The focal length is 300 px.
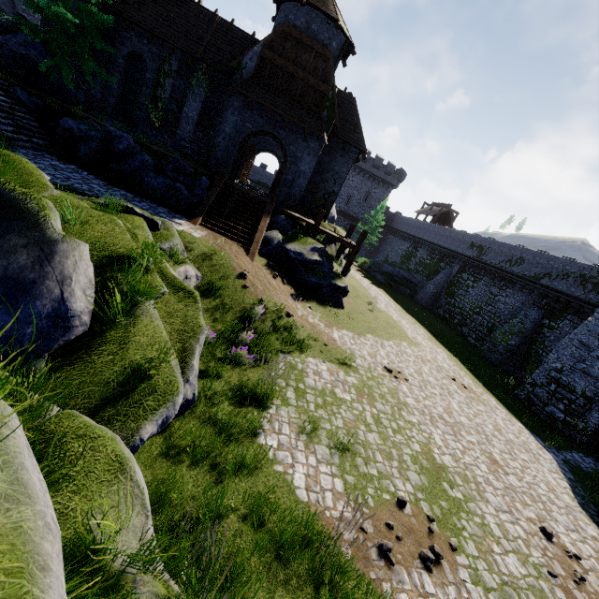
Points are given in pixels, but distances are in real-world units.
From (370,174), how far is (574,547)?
53.3 m

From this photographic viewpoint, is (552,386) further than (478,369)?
No

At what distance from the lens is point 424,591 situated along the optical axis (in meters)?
5.41

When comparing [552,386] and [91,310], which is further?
[552,386]

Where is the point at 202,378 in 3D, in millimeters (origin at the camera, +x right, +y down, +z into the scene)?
(-2538, 2072, 7848)

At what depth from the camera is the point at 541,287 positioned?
25734 millimetres

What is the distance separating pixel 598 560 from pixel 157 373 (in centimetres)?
1282

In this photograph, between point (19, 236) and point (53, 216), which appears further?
point (53, 216)

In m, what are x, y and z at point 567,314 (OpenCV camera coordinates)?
(20.96, 1.21, 23.41)

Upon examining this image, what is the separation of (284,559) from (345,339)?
10.7m

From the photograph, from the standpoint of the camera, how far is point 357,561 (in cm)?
537

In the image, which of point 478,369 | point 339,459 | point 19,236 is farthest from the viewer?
point 478,369

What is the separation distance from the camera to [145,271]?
6551 mm

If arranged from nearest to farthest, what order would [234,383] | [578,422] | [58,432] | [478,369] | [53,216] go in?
1. [58,432]
2. [53,216]
3. [234,383]
4. [578,422]
5. [478,369]

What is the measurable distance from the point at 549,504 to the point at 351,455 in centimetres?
764

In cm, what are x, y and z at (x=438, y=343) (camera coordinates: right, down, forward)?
(1078, 338, 2323)

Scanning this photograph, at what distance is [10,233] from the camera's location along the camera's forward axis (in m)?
4.44

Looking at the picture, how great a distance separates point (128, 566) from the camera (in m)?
3.01

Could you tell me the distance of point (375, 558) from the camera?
5562 mm

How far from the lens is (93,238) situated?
648cm

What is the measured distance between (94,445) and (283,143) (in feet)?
62.0

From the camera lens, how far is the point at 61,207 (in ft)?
21.1

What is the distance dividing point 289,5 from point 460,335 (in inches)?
1268
